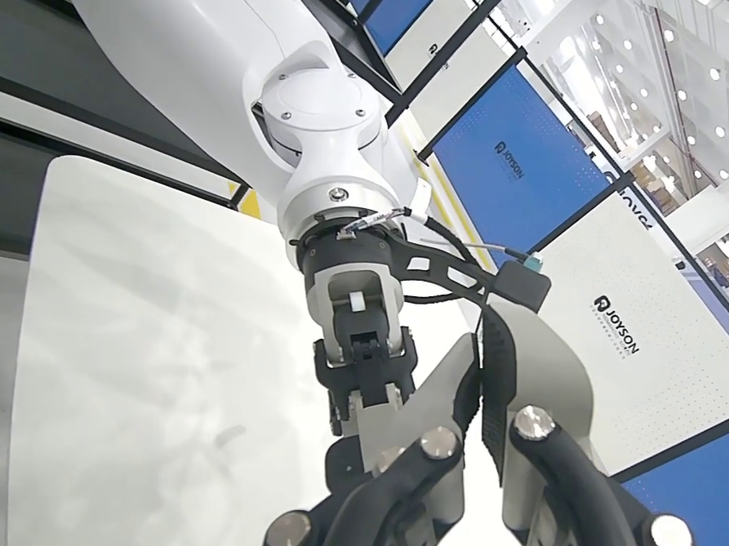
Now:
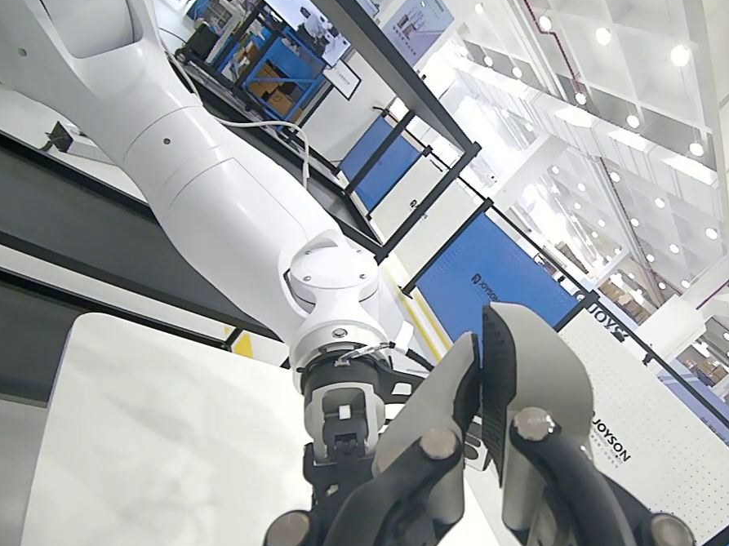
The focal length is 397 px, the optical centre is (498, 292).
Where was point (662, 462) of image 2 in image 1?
[668, 352]
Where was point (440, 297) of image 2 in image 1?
[459, 167]
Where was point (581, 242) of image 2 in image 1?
[617, 115]
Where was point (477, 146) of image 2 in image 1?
out of view
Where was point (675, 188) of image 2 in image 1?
out of view
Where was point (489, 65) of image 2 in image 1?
out of view
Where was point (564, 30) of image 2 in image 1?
out of view
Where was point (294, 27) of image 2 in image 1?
out of view
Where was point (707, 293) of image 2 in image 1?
out of view
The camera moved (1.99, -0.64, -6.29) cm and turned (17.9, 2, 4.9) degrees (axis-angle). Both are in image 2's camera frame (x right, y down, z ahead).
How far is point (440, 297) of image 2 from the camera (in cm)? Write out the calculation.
Same point in image 1: (459, 167)
Lens distortion: small
With the camera's turn undone = (459, 167) rotated by (-17.9, -2, -4.9) degrees = (442, 299)
Parallax in x = 442 - 440 = 2 px, too small to triangulate
Estimated depth ~ 220.7 cm
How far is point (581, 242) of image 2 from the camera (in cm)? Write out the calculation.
Same point in image 1: (617, 115)
Lens distortion: small
With the camera's turn undone = (617, 115) rotated by (-17.9, -2, -4.9) degrees = (584, 242)
Parallax in x = 584 - 581 = 3 px, too small to triangulate
Estimated depth ~ 493.2 cm
